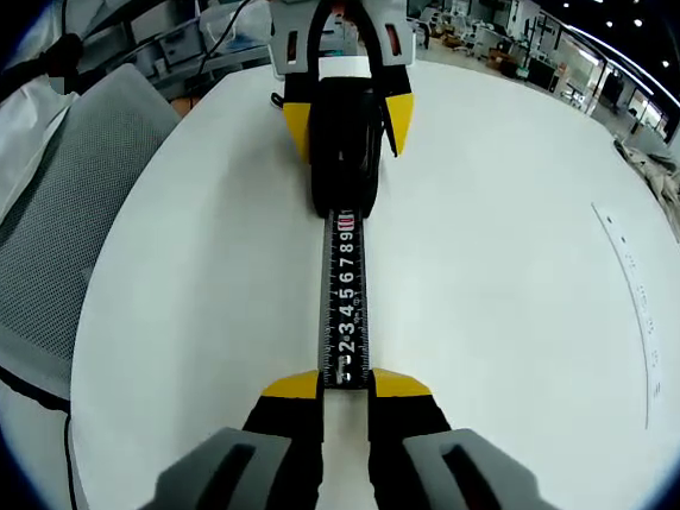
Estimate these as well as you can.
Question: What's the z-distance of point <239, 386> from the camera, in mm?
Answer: About 122 millimetres from the camera.

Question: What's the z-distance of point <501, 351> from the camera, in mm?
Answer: About 125 millimetres from the camera.

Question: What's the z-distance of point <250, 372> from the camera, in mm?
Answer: About 127 millimetres from the camera.

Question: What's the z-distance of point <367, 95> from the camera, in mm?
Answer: About 125 millimetres from the camera.

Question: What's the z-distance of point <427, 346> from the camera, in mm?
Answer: About 131 millimetres from the camera.

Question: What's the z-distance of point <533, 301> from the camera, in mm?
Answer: About 139 millimetres from the camera.

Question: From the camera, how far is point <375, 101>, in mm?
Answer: I'd say 129 millimetres.

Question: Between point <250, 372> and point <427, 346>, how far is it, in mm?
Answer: ~102 millimetres

